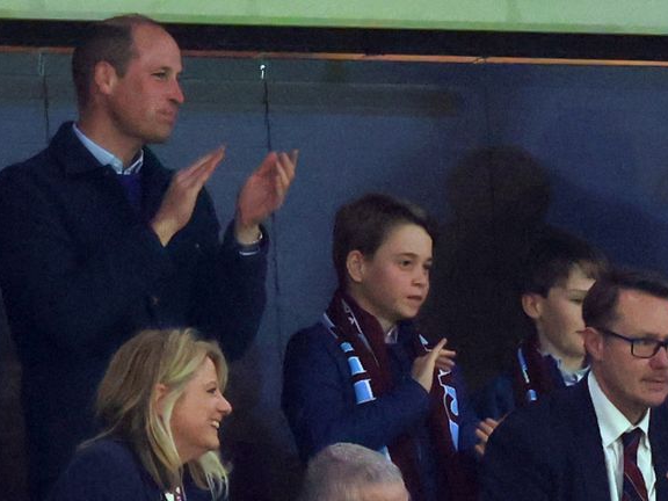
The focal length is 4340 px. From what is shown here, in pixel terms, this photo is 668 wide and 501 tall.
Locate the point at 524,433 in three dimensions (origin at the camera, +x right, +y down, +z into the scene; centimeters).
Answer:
(53, 51, 1207)

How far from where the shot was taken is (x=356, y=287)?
13.2m

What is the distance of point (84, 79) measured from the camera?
1271 centimetres

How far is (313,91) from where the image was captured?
14.5 metres

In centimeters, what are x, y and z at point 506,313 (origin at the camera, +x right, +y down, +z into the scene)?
(58, 21, 1468)

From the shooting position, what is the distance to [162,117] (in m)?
12.6

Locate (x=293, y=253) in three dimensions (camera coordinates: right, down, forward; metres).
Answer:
(-0.13, 0.01, 14.41)

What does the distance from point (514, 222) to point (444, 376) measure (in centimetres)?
177

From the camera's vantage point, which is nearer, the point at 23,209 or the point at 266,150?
the point at 23,209

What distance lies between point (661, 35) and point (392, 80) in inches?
43.4

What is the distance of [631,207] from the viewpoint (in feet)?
49.8

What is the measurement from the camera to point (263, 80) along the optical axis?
47.3 ft

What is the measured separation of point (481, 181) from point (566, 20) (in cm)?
65

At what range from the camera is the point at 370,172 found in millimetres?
14634

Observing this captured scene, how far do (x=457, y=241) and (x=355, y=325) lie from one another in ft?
6.12

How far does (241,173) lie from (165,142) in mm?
1035

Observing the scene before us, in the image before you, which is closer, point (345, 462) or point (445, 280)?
point (345, 462)

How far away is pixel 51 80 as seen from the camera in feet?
45.7

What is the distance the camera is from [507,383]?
553 inches

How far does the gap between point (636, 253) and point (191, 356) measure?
14.0 feet

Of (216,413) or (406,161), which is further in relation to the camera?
(406,161)
